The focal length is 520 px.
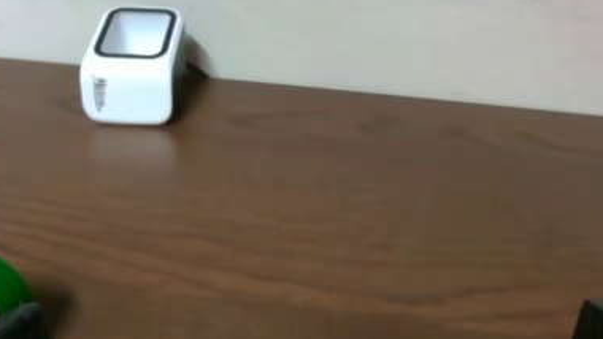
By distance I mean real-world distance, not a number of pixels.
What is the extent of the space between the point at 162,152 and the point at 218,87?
0.151m

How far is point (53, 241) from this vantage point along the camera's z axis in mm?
360

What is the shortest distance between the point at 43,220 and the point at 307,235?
0.194m

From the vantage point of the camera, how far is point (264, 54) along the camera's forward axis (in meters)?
0.597

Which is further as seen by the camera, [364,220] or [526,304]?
[364,220]

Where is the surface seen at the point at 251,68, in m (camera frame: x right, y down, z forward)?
(-0.059, -0.119, 0.609)

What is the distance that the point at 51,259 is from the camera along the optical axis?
13.62 inches

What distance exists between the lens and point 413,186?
0.438 m

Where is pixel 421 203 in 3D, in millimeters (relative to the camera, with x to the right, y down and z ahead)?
(97, 27, 416)

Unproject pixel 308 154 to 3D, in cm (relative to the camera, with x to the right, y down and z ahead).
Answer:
(0.7, -1.4, 47.5)

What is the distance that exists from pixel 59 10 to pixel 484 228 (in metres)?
0.531

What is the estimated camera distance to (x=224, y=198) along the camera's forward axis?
41.2 cm

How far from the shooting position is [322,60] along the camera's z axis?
1.935 ft

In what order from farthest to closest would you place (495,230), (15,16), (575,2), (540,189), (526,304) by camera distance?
(15,16), (575,2), (540,189), (495,230), (526,304)

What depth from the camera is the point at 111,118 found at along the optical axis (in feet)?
1.650

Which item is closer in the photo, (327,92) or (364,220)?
(364,220)

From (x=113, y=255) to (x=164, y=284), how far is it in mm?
48

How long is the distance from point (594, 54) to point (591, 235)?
24.6cm

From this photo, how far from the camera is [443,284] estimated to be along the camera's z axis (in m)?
0.339

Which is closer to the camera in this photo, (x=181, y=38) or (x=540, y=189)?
(x=540, y=189)

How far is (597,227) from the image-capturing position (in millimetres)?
397

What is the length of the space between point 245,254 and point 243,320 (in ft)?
0.196

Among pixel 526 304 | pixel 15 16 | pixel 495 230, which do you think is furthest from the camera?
pixel 15 16
